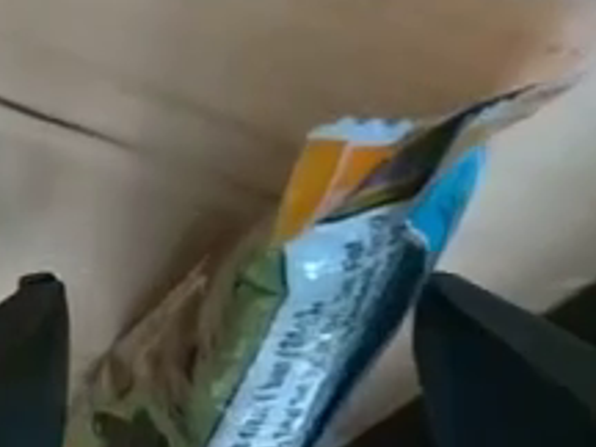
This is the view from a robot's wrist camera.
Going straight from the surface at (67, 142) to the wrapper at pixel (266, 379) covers 3 cm.
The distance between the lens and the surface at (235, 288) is 9 cm.
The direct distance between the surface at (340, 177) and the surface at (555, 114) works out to 3 cm.
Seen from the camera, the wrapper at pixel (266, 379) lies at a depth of 10 cm.
